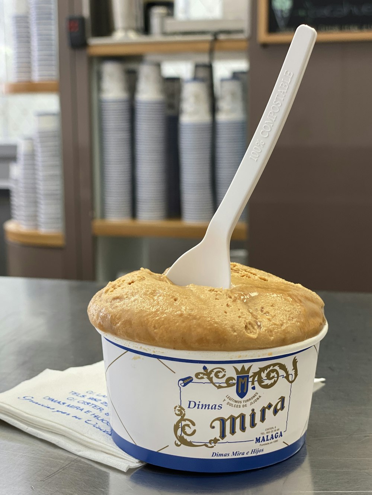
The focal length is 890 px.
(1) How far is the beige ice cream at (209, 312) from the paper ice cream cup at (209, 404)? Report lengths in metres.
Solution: 0.036 m
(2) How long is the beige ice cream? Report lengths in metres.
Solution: 0.093 m
